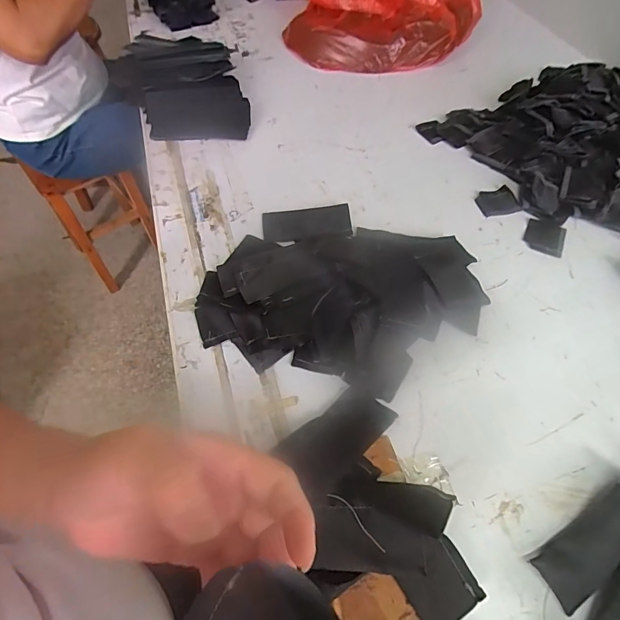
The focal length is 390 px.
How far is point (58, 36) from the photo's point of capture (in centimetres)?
75.5

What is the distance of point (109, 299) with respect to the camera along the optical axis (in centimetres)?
139.2

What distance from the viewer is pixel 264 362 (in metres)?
0.411

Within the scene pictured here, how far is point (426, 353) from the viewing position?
41.2cm

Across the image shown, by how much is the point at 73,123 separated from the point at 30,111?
84mm

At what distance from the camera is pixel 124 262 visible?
1.484m

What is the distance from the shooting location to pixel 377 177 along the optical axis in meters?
0.579

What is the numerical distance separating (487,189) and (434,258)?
0.197 meters

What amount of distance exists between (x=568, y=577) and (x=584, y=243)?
39.5 cm

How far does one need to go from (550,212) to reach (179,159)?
0.545 metres

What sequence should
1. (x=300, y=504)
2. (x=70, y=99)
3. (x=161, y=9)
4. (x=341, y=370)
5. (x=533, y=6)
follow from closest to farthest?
(x=300, y=504), (x=341, y=370), (x=161, y=9), (x=70, y=99), (x=533, y=6)

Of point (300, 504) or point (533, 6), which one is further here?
point (533, 6)

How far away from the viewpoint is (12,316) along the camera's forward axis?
1.363 meters

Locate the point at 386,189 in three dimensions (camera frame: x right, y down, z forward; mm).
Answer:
(111, -175, 566)

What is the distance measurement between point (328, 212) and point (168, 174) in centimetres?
25.3

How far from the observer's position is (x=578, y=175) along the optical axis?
542 millimetres

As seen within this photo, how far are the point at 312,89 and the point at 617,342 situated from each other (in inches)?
24.69

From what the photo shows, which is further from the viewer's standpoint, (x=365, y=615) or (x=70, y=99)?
(x=70, y=99)

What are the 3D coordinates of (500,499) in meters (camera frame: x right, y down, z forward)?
(0.169, 0.168, 0.344)

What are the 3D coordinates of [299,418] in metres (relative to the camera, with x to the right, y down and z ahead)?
(-0.010, 0.105, 0.377)

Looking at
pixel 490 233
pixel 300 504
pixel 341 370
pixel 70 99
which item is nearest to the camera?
pixel 300 504

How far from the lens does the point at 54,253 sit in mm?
1527
